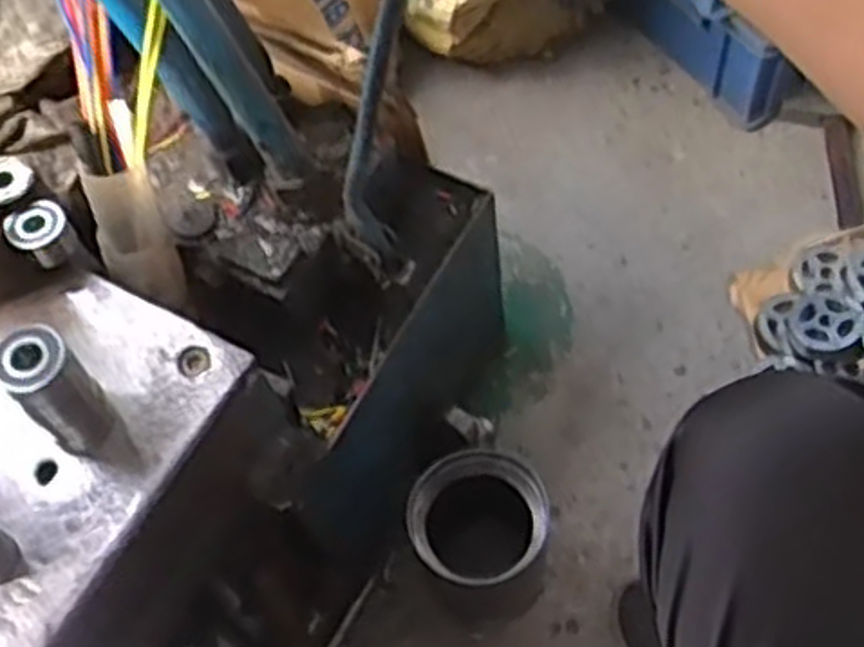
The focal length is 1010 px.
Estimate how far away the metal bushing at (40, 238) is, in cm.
62.0
